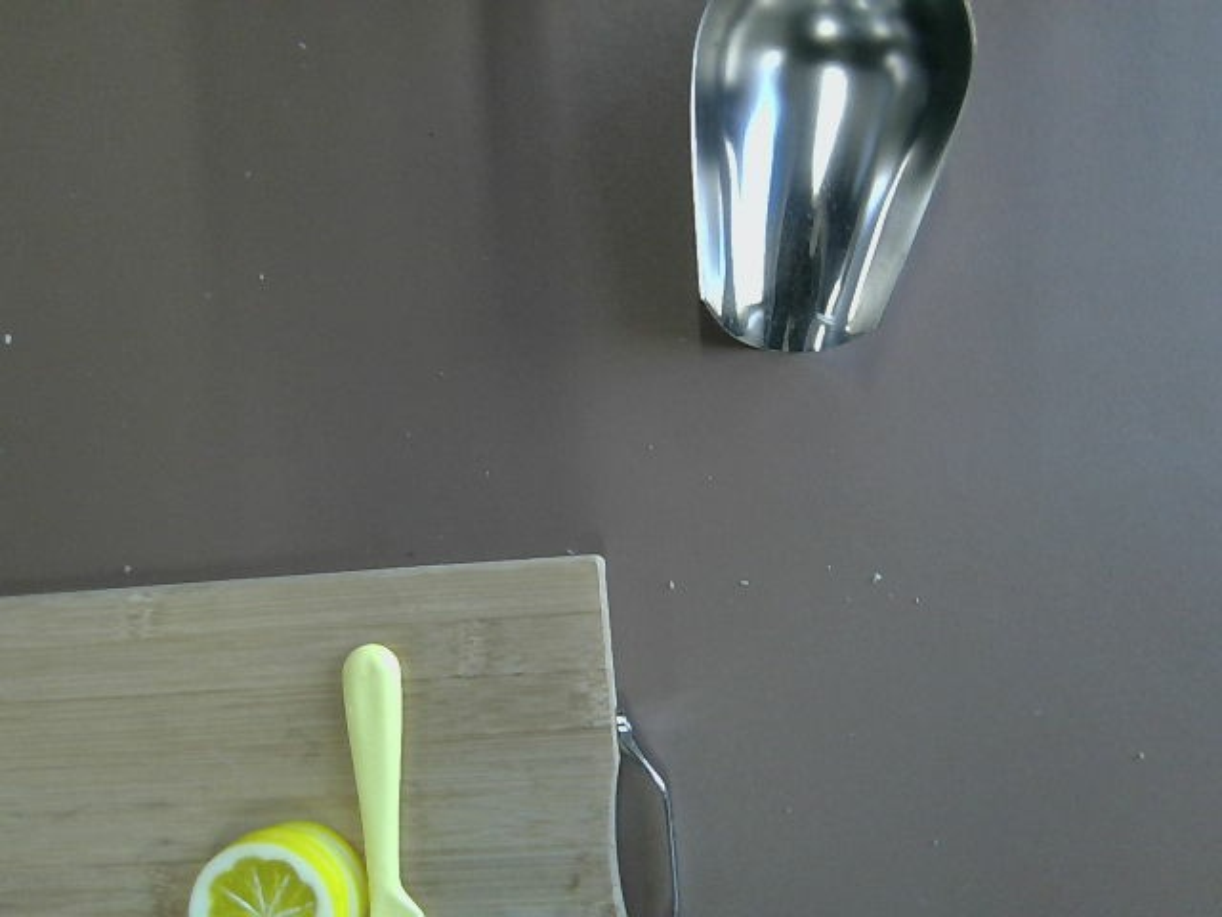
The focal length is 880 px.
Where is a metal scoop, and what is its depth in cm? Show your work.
Position in the image: (825, 100)
Edges: (694, 175), (936, 175)
Span in pixels = 936 - 694 = 242 px
True span: about 8.7 cm
Distance from the camera = focal length * true span / span in pixels = 880 * 8.7 / 242 = 31.6 cm
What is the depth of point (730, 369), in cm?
35.3
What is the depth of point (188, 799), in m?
0.35
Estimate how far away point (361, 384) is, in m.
0.36
